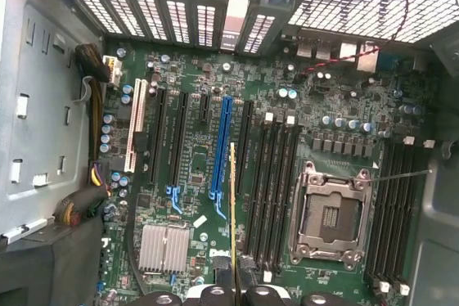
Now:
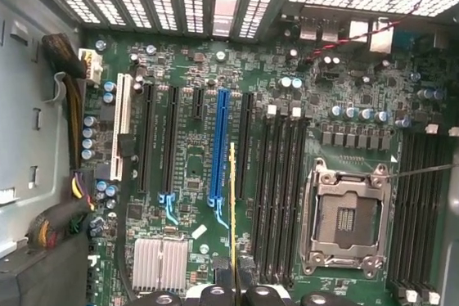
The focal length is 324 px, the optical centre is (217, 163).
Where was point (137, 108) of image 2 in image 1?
[151, 109]
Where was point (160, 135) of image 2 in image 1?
[170, 134]
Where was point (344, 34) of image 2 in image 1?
[336, 54]
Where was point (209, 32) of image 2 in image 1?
[218, 46]
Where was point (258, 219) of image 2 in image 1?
[253, 213]
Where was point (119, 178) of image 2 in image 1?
[132, 170]
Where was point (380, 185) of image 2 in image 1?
[361, 187]
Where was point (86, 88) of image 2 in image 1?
[106, 90]
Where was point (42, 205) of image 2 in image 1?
[66, 190]
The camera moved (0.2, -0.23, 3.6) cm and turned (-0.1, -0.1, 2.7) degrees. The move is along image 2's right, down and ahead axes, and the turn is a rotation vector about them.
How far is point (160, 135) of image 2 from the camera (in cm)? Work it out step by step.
Same point in image 1: (170, 134)
Lens distortion: small
With the camera's turn undone = (170, 134) rotated by (0.1, 0.1, -2.7) degrees = (169, 136)
Shift in x = 169 - 160 = 9 px, too small to triangulate
Depth ~ 27.2 cm
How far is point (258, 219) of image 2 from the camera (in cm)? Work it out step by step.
Same point in image 1: (253, 213)
Lens distortion: small
With the camera's turn undone = (253, 213) rotated by (0.1, 0.1, -2.7) degrees = (256, 211)
Shift in y = 211 - 219 = -8 px, too small to triangulate
Depth ~ 27.7 cm
